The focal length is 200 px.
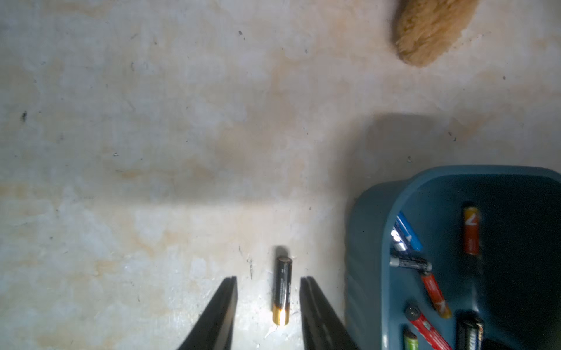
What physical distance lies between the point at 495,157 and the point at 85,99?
38.9 centimetres

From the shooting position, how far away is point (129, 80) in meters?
0.163

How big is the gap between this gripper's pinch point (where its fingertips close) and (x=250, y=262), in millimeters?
80

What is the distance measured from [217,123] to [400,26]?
188mm

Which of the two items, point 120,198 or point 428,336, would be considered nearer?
point 120,198

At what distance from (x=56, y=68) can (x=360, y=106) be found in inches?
10.20

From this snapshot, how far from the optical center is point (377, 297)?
0.120 meters

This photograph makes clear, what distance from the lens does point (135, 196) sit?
0.527 ft

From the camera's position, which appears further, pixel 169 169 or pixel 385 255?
pixel 169 169

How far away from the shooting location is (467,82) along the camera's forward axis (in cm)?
20.3

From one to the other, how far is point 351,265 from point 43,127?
271 mm

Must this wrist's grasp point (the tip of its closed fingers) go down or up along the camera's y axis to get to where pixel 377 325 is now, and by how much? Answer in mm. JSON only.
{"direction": "down", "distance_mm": 36}

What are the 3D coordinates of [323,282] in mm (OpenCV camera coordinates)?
(46, 90, 178)

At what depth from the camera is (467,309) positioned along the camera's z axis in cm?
19.2

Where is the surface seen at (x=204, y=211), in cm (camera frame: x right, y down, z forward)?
(-5.8, 2.8, 16.7)

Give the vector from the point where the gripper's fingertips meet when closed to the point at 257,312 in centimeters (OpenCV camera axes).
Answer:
(-1.4, 6.1, 7.5)

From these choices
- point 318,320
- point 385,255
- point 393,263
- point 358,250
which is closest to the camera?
point 318,320

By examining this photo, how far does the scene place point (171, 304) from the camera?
6.37 inches

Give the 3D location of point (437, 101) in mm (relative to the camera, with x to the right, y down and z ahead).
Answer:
(166, -71, 197)

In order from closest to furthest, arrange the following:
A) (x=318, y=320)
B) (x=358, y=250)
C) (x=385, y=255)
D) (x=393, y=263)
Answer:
(x=318, y=320), (x=385, y=255), (x=358, y=250), (x=393, y=263)

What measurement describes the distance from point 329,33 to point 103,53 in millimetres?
197

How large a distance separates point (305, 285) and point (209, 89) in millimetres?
159

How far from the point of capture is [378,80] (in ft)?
0.623

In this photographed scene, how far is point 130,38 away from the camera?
0.540 feet

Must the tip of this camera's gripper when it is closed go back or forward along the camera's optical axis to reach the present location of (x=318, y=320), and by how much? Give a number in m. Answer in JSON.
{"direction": "back", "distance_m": 0.025}

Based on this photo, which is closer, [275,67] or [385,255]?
[385,255]

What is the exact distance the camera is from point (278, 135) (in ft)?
0.578
